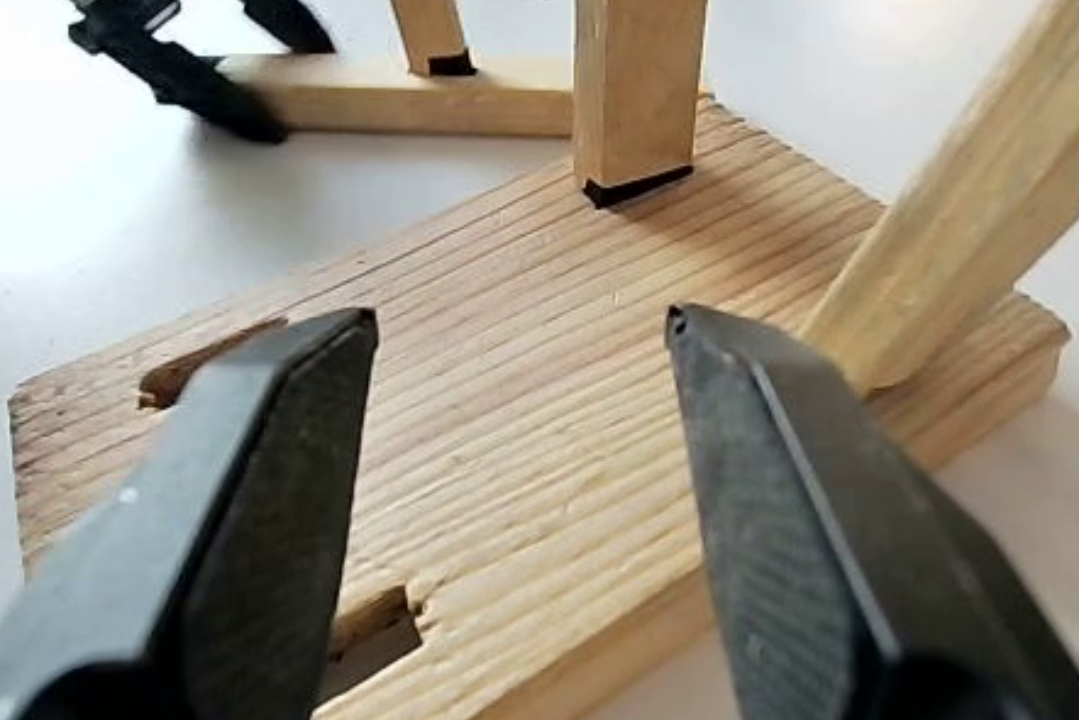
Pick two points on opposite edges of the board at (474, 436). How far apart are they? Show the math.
Actual size: about 13.1 cm
Endpoints: (393, 240), (588, 712)
Apparent size = sqrt((588 - 393)^2 + (712 - 240)^2) = 511 px
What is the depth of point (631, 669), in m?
0.152
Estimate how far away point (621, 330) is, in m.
0.184
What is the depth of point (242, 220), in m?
0.279
